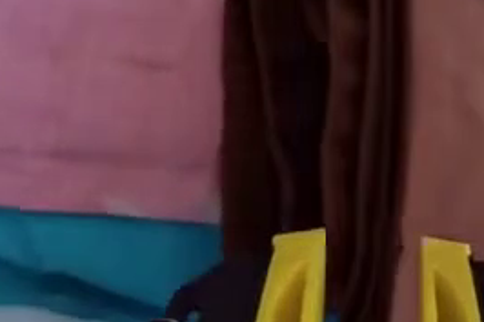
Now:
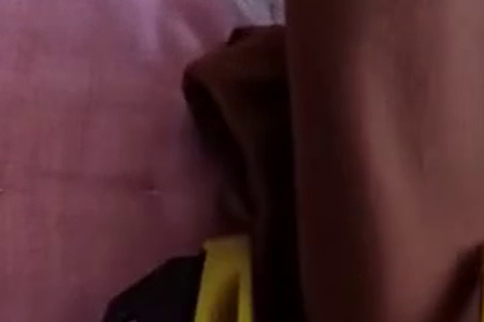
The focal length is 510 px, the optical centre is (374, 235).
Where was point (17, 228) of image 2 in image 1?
[62, 78]
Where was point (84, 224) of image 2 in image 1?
[104, 81]
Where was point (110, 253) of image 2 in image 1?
[117, 100]
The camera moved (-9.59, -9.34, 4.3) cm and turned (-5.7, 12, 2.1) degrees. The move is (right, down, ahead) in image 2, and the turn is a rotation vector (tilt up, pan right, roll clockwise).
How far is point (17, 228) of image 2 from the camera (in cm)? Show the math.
Same point in image 1: (62, 78)
Lens distortion: too large to triangulate
Depth by eye ≈ 14.0 cm
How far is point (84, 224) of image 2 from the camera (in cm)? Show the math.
Same point in image 1: (104, 81)
Lens distortion: too large to triangulate
Depth by eye ≈ 15.4 cm
